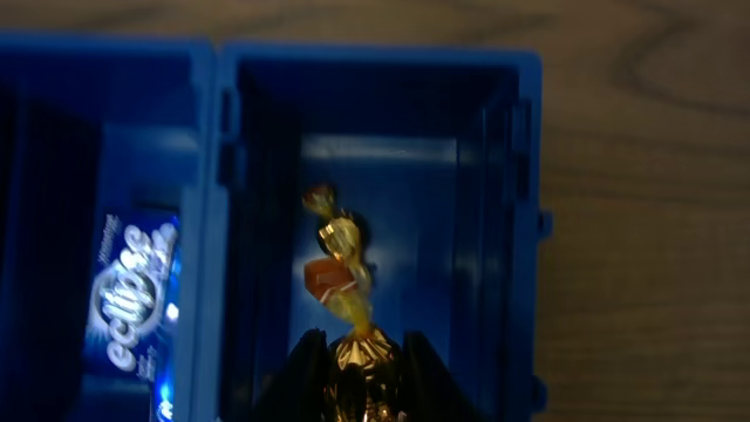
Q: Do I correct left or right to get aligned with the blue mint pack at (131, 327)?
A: left
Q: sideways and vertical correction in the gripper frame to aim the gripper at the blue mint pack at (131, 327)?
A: 4.2 inches to the left and 1.9 inches down
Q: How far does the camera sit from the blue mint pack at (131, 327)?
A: about 6.6 inches
